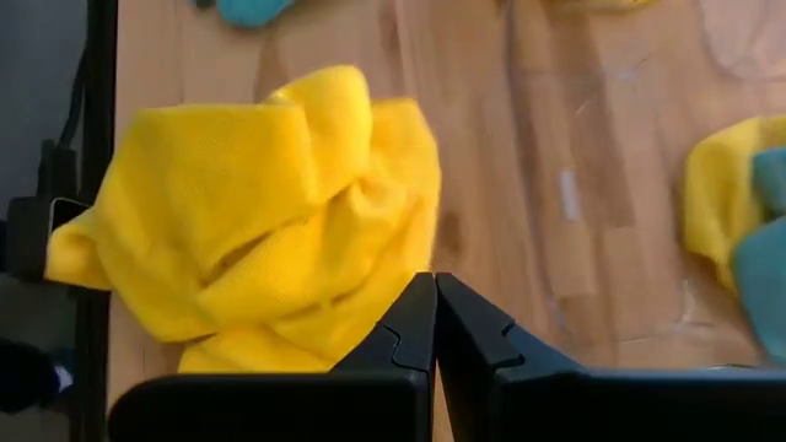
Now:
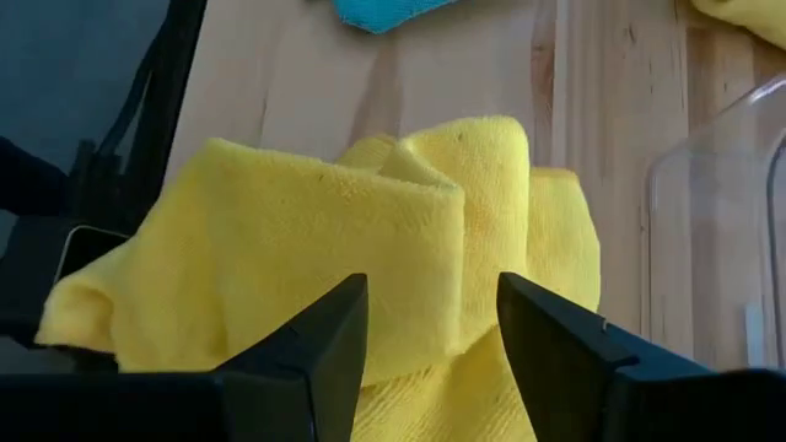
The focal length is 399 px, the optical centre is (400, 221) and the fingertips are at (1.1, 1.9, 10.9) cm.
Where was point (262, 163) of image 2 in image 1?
[178, 114]
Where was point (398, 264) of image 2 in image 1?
[269, 155]
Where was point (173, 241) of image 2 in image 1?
[129, 182]
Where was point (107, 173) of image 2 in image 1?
[67, 166]
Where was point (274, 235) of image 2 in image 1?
[192, 155]
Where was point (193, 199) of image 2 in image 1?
[137, 150]
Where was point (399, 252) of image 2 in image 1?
[268, 147]
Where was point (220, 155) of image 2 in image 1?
[148, 114]
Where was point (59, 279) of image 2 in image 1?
[53, 231]
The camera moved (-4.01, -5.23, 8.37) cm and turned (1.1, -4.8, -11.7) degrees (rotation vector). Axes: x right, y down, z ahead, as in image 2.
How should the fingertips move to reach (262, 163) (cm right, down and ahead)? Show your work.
Same point in image 1: (178, 114)
Lens distortion: small
With the camera's turn undone = (178, 114) rotated by (-1.1, 4.8, 11.7) degrees = (245, 89)
Shift in y = 89 - 163 = -74 px
Pixels from centre = 89 - 221 = -132 px
Depth = (focal length * move down - pixels from centre * move ahead) / shift = (399 * (-5.23) - (-132) * 8.37) / (-74) = (-2086.77 - (-1104.84)) / (-74) = -981.93 / (-74) = 13.3 cm
Right of the camera = (x - centre x) * depth / focal length = (262 - 400) * 13.3 / 399 = -4.6 cm
Down from the camera = (y - centre y) * depth / focal length = (163 - 221) * 13.3 / 399 = -1.9 cm
Offset = (right, down, depth) - fingertips = (-4.6, -1.9, 13.3) - (1.1, 1.9, 10.9) = (-5.7, -3.8, 2.4) cm
Between the fingers? no
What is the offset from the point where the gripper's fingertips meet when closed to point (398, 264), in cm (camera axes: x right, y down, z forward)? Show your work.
Same point in image 1: (269, 155)
Lens distortion: small
With the camera's turn undone = (269, 155) rotated by (-1.1, 4.8, 11.7) degrees = (320, 143)
Shift in y = 143 - 264 = -121 px
Pixels from centre = 143 - 221 = -78 px
Depth = (focal length * move down - pixels from centre * move ahead) / shift = (399 * (-5.23) - (-78) * 8.37) / (-121) = (-2086.77 - (-652.86)) / (-121) = -1433.91 / (-121) = 11.9 cm
Right of the camera = (x - centre x) * depth / focal length = (398 - 400) * 11.9 / 399 = -0.1 cm
Down from the camera = (y - centre y) * depth / focal length = (264 - 221) * 11.9 / 399 = 1.3 cm
Offset = (right, down, depth) - fingertips = (-0.1, 1.3, 11.9) - (1.1, 1.9, 10.9) = (-1.2, -0.6, 1.0) cm
Between the fingers? maybe
